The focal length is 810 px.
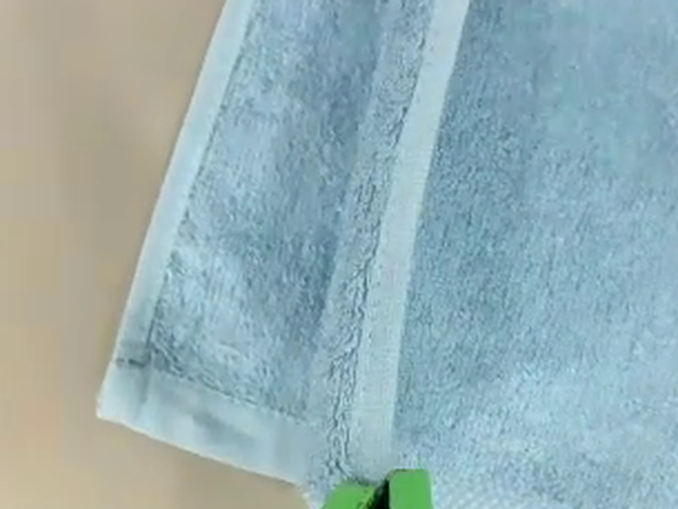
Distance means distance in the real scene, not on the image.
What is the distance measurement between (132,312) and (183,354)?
0.017 metres

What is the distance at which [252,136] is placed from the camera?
7.64 inches

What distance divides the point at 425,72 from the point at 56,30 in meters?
0.092

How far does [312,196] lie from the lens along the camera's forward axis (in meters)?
0.195

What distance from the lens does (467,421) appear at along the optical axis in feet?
0.652

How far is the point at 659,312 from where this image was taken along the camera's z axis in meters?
0.199

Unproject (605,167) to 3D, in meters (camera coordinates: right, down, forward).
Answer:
(0.067, -0.022, 0.195)

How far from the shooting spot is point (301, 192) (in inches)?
7.69

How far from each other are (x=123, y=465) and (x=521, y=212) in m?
0.122

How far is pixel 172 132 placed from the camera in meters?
0.194

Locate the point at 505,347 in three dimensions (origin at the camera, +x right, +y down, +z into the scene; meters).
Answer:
(0.041, 0.023, 0.197)

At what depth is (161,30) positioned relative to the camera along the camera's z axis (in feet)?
0.625

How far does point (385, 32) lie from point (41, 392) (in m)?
0.127

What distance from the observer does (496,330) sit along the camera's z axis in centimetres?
19.7

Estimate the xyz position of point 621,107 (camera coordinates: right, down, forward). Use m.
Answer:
(0.071, -0.038, 0.194)

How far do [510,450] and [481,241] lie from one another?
5.5 cm

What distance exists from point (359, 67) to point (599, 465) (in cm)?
12.1

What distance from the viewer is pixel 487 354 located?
0.648 ft
